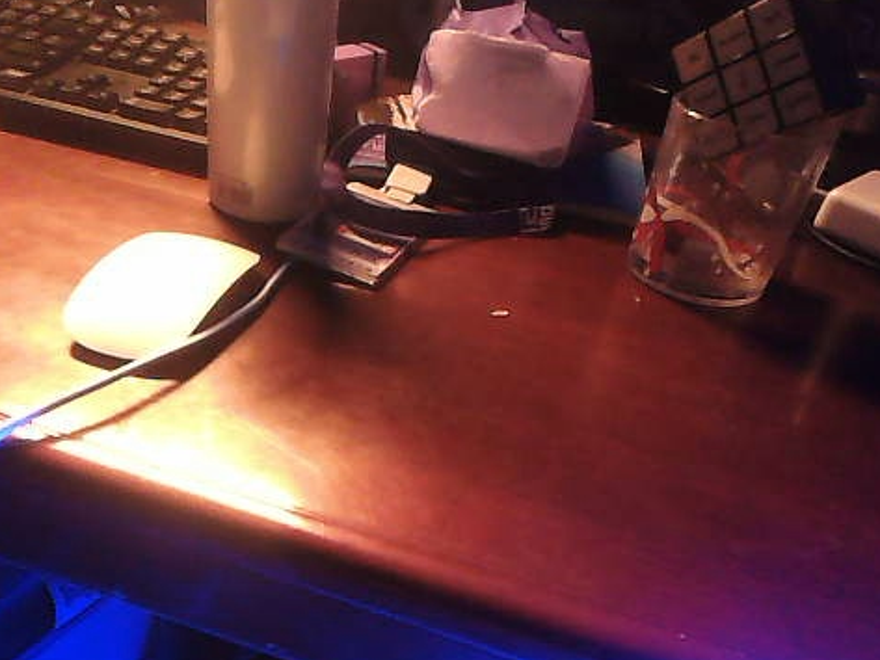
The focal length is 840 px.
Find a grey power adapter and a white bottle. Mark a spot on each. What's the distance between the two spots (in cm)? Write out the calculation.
Grey power adapter: at (879, 214), depth ≈ 50.9 cm
White bottle: at (270, 21), depth ≈ 40.9 cm
Offset in the image plane ≈ 36.2 cm
Depth offset = 50.9 - 40.9 = 10.0 cm
Total distance = √(offset in the image plane² + depth offset²) = √(36.2² + 10.0²) = 37.6 cm
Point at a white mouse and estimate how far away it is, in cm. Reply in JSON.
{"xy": [149, 290], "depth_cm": 37.0}
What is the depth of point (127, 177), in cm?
50.4
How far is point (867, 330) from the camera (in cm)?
44.4
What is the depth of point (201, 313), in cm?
36.5
